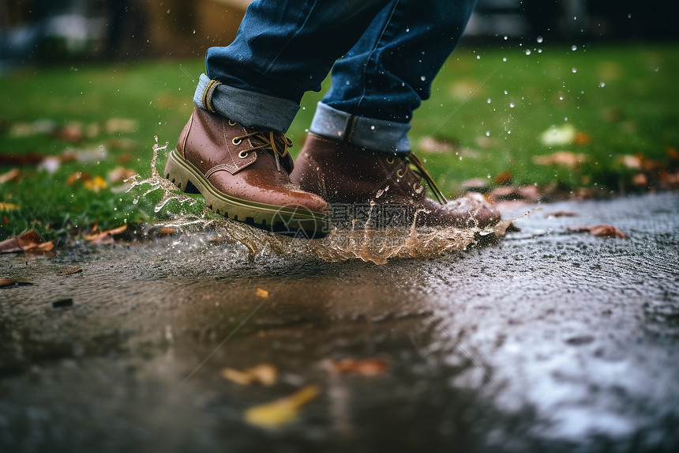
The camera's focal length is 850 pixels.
Prompt: If you measured from the camera, how much farther would the rolled jean cuff at pixel (245, 105) be than the point at (464, 345) (centimeters)?
Response: Around 26.0 centimetres, I think.

Prompt: If you measured from the camera, how much farther would the point at (249, 40) be than the brown dry leaf at pixel (281, 409) (centimeters)?
Response: Around 30.9 centimetres, I think.

Prompt: If you measured from the camera, how much farther would the point at (479, 210) be than the boot sole at pixel (246, 208) (centimeters)?
Response: Around 17.1 centimetres, I think.

Prompt: Next, the distance between the brown leather boot at pixel (381, 187) and the boot sole at pixel (246, 208). I need it in centimeters.
Response: Just about 22.7 centimetres.

Prompt: Q: distance between the rolled jean cuff at pixel (245, 105) and the brown dry leaf at pixel (281, 409) (centimeters)?
Response: The distance is about 47.3 centimetres.

